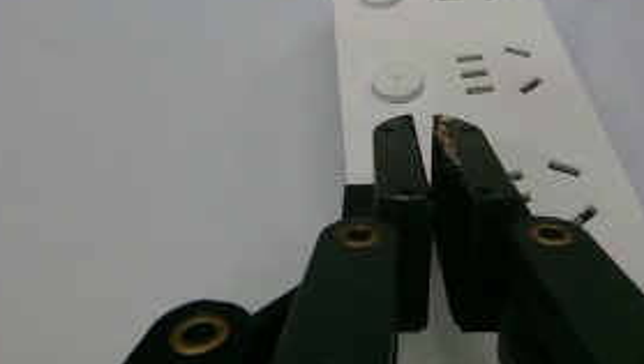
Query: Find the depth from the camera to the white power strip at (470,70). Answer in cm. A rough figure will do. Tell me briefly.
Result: Estimated at 13 cm.
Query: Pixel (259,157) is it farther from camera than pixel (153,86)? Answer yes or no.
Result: No
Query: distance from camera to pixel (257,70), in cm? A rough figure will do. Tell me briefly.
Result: 20 cm or so.
